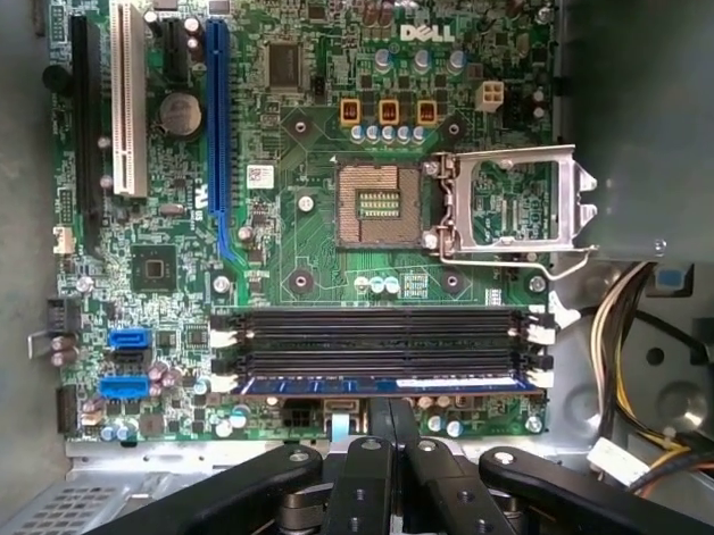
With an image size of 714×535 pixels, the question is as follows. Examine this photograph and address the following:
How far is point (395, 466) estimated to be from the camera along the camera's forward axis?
0.372ft

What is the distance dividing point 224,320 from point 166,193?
0.070 metres

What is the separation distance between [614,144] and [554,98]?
5.2 cm

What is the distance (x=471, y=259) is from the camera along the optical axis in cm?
22.3

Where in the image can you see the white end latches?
[540, 333]

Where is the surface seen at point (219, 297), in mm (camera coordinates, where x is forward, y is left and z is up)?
(221, 67, -15)

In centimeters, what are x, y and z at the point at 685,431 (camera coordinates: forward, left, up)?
(24.1, -18.0, -9.0)

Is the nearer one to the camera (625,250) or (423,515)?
(423,515)

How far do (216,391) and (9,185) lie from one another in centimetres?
12.6

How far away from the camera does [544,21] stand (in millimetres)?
218

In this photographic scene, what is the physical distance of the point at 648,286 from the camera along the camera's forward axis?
9.32 inches

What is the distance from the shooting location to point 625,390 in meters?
0.239

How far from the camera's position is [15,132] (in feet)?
0.644

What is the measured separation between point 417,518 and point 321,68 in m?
0.195

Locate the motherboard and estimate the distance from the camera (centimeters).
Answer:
[312, 258], 22.1 centimeters

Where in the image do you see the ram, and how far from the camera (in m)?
(384, 385), 0.203 m

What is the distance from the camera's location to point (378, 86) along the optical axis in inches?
8.58

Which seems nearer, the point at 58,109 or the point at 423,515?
the point at 423,515

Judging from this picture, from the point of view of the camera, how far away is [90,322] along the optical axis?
0.719 ft
